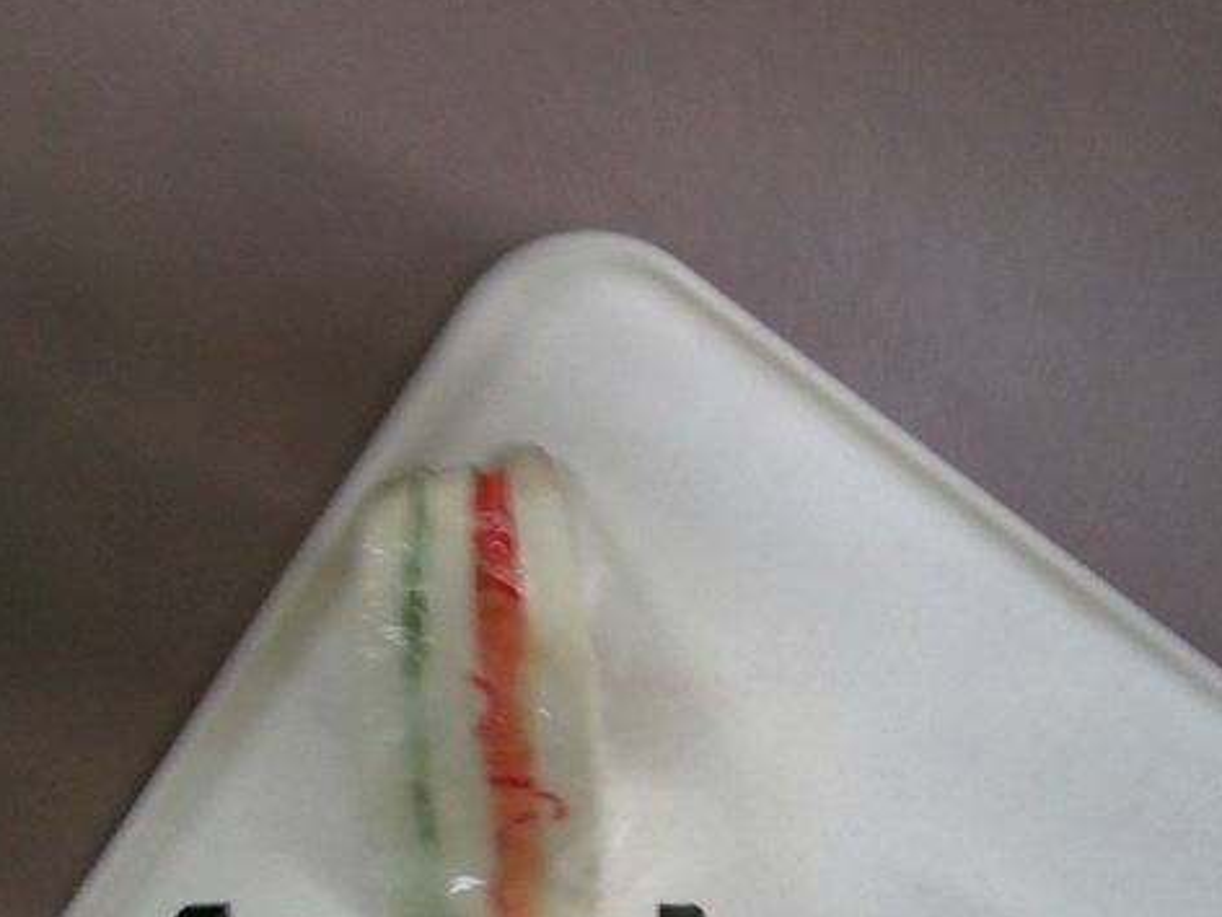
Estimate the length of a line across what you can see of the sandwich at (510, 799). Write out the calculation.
Real size ≈ 4.9 cm
Edge pixels: (372, 801), (600, 798)
Size in pixels = √((600 - 372)² + (801 - 798)²) = 228 px
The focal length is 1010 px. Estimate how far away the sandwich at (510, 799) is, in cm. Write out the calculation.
Distance from the camera = focal length · real size / size in pixels = 1010 · 4.9 / 228 = 21.7 cm
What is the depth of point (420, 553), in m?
0.23
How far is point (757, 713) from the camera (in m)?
0.26
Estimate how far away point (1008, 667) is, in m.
0.25
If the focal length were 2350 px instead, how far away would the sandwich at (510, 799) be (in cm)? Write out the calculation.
Distance from the camera = focal length · real size / size in pixels = 2350 · 4.9 / 228 = 50.5 cm
